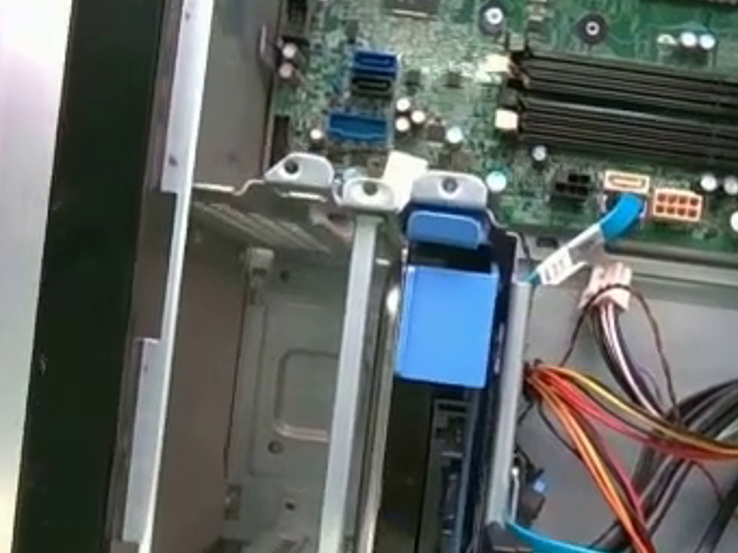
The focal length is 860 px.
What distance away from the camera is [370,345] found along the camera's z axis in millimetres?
212

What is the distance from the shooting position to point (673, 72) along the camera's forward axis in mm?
340

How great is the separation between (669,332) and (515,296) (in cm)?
16.6

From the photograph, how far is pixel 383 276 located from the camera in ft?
0.70

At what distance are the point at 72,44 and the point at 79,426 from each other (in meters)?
0.08

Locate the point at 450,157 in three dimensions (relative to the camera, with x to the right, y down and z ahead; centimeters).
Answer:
(3.4, -4.8, 35.2)

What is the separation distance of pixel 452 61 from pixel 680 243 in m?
0.12

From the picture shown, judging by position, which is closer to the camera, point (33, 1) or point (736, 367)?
point (736, 367)

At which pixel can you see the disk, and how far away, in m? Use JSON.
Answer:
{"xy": [422, 504], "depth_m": 0.206}

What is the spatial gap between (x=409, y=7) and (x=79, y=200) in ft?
0.67

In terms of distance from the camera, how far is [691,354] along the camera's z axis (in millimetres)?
348

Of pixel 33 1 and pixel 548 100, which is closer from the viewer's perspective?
pixel 548 100

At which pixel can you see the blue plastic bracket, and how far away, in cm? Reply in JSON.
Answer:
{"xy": [452, 317], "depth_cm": 20.4}

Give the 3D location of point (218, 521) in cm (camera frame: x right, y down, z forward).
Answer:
(-5.9, 9.6, 34.1)

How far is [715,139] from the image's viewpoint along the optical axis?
0.34 m

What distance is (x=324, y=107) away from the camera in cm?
35.9

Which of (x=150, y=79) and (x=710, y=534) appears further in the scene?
(x=710, y=534)

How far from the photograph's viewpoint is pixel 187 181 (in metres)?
0.20

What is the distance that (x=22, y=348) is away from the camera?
383 millimetres
